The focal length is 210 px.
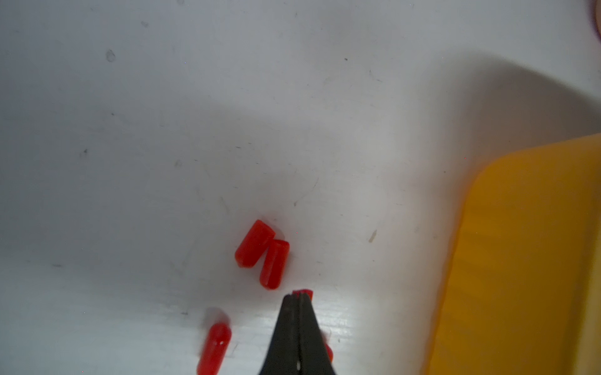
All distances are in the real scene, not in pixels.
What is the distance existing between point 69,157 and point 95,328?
0.080 metres

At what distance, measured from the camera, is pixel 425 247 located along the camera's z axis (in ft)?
0.437

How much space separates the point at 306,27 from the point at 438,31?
88 mm

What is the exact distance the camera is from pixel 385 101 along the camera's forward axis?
0.129 m

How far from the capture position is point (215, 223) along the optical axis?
11.3cm

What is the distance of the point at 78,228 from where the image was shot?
0.102 m

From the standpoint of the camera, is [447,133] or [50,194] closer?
[50,194]

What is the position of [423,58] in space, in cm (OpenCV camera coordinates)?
(7.8, -7.7, 13.4)

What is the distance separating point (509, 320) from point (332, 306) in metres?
0.079

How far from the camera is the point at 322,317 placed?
12.2 centimetres

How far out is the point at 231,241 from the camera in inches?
4.49

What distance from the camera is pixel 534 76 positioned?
0.486ft

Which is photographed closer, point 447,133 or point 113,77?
point 113,77

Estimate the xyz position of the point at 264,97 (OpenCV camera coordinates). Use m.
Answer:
(-0.020, -0.047, 0.117)

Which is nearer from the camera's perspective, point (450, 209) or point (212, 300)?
point (212, 300)

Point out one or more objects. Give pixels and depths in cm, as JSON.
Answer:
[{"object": "box wall", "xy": [527, 259], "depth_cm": 9.2}]

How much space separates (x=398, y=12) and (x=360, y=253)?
5.59 inches

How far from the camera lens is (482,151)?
140 mm
